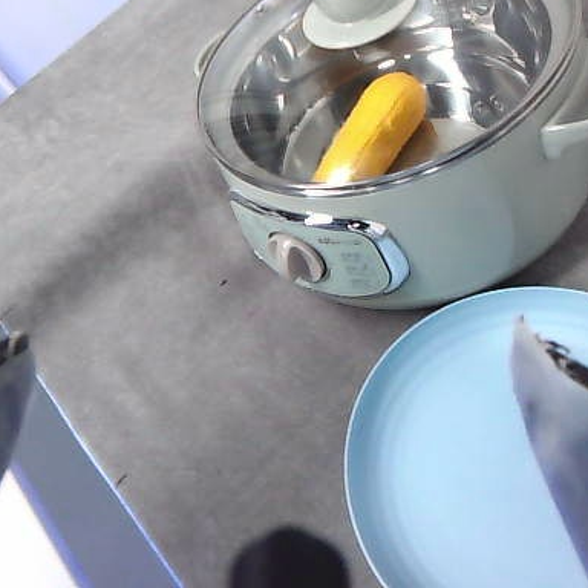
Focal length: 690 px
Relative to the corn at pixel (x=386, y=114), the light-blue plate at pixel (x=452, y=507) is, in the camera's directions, 2 cm to the right, 23 cm down and 9 cm back.
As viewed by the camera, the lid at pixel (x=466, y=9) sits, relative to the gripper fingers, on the right.
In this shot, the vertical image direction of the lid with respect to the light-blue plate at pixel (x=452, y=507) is up.
